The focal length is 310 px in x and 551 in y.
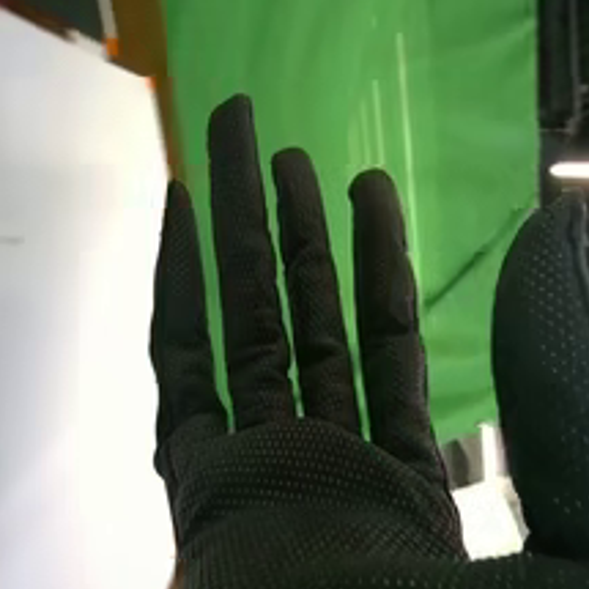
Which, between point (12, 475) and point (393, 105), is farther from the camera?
point (393, 105)

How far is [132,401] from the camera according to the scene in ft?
0.915

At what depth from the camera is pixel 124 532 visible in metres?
0.254

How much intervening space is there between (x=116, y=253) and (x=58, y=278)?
61mm

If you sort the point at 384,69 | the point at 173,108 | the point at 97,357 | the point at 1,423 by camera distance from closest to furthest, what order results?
the point at 1,423, the point at 97,357, the point at 173,108, the point at 384,69

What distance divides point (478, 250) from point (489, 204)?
0.115 m

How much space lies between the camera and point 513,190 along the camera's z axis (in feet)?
4.096

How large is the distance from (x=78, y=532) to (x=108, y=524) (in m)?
0.026

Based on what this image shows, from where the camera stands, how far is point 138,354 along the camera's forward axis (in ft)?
0.961

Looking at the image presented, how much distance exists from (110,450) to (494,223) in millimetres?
1434

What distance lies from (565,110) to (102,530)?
9.275 ft

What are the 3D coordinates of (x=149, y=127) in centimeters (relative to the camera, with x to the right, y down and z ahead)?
(-16.6, -10.8, 35.7)

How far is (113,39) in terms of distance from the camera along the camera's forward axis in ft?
1.029

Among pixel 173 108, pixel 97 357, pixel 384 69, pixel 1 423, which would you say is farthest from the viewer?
pixel 384 69

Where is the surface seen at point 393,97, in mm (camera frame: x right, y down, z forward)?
(399, -448, 1237)

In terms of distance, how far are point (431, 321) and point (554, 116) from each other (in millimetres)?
1620

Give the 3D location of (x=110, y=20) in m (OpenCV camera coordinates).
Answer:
(-0.185, -0.156, 0.314)

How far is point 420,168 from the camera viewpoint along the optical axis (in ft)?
4.161

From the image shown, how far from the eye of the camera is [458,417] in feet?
4.520

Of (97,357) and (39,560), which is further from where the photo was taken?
(97,357)

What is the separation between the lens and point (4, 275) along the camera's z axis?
18.9 cm

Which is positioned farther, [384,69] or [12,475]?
[384,69]

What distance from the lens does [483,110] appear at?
48.21 inches
